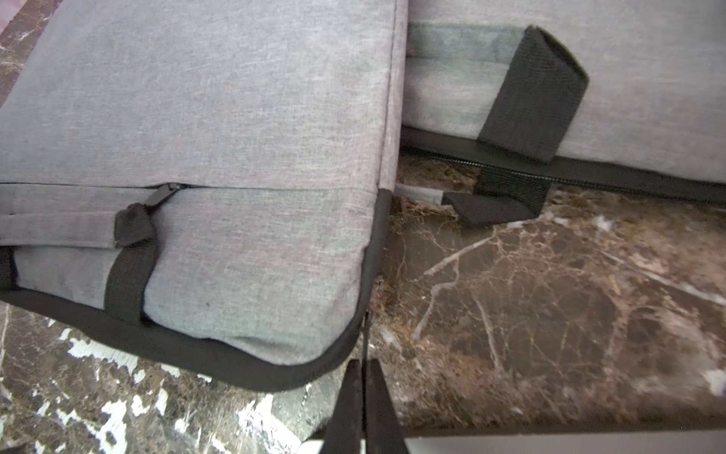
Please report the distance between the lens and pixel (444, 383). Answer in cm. 13.8 cm from the camera.
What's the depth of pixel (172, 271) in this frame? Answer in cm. Depth: 11.6 cm.
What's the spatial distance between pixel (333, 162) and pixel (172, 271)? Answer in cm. About 8.7 cm.
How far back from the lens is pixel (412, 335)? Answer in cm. About 14.7 cm from the camera.
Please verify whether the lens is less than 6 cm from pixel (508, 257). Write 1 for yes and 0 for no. 0
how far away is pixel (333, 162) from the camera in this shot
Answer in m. Maybe 0.111 m.
